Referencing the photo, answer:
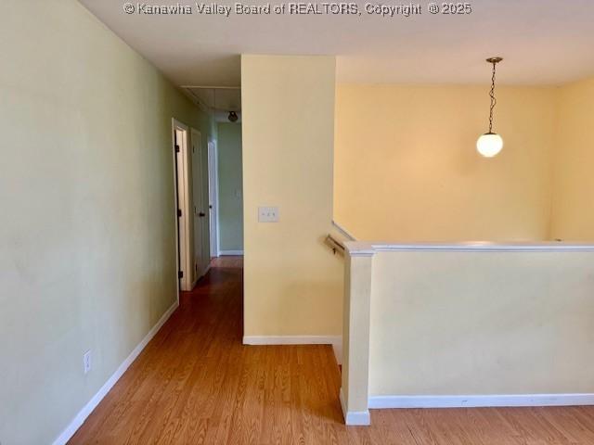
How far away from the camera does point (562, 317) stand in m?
2.21

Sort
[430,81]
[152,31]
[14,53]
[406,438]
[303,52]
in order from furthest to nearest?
[430,81] > [303,52] > [152,31] > [406,438] > [14,53]

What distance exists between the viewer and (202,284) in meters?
4.93

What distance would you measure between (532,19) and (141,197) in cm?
289

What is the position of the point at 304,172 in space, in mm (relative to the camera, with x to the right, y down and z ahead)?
(63, -394, 3014)

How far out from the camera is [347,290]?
2.09 meters

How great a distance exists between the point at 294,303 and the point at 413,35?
7.04 ft

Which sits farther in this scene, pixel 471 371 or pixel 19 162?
pixel 471 371

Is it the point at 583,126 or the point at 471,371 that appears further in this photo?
the point at 583,126

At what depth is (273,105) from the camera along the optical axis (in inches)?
116

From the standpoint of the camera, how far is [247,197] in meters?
3.00

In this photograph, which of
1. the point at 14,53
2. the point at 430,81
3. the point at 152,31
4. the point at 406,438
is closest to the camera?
the point at 14,53

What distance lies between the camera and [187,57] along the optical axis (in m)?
2.92

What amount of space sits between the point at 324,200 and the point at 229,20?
1437 mm

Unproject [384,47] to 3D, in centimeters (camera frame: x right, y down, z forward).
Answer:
(63, -126, 273)

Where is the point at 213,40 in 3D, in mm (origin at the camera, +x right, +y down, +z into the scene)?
(-556, -1222, 2541)

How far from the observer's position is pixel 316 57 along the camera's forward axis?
2.91 metres

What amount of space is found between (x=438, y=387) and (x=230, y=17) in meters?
2.47

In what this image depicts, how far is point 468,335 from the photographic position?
2205mm

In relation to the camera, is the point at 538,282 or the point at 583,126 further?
the point at 583,126

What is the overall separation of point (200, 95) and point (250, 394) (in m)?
3.39

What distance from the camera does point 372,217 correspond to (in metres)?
4.09

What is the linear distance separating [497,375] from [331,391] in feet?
3.25
